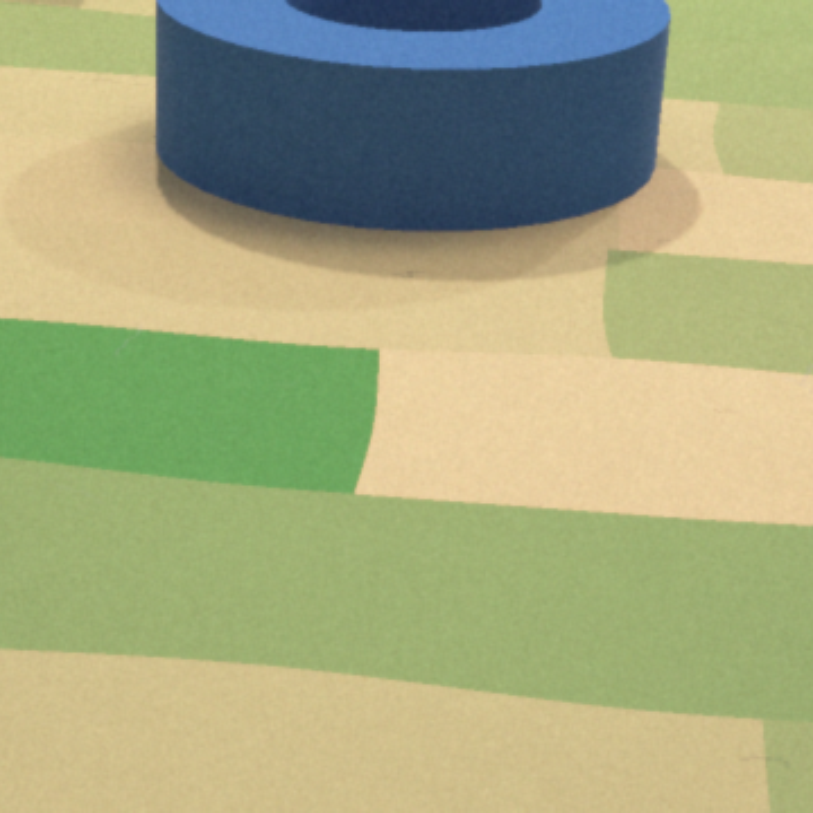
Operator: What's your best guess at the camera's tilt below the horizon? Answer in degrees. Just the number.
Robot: 24
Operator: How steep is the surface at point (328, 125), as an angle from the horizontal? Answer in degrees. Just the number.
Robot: 90
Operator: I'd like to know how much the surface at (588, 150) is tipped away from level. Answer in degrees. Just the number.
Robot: 90
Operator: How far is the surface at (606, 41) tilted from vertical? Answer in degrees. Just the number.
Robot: 89
